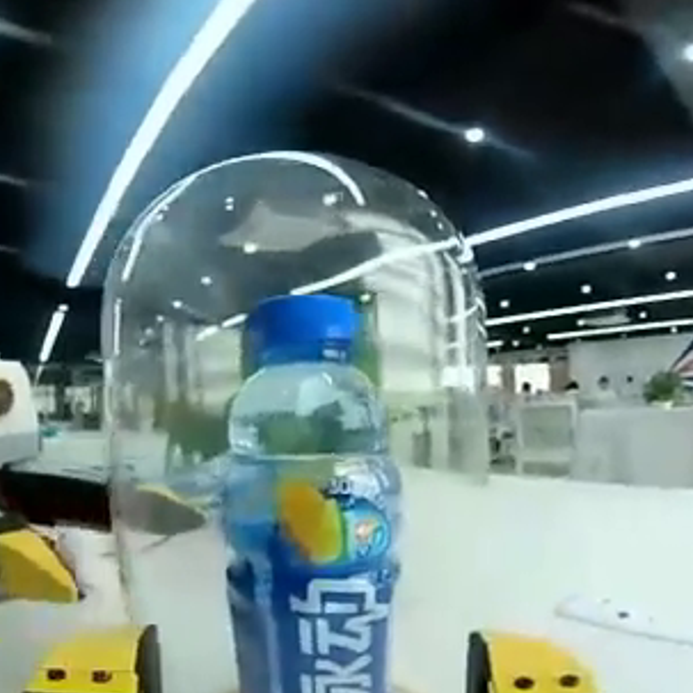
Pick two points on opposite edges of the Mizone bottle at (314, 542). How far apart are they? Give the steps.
True size ≈ 6.4 cm
Endpoints: (225, 542), (396, 542)
Size in the image = 396 - 225 = 171 px
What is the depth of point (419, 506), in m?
0.85
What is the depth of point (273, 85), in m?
2.44
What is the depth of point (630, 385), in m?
4.29
